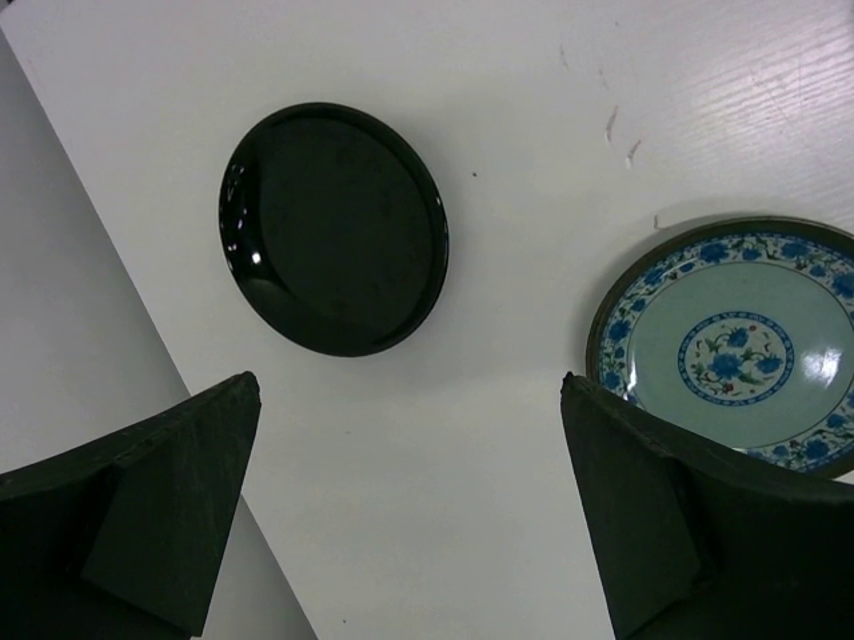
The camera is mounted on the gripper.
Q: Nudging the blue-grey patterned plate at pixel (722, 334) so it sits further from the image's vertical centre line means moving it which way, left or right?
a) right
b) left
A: a) right
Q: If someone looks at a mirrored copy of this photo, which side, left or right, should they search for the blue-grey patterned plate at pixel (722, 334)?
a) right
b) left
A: b) left
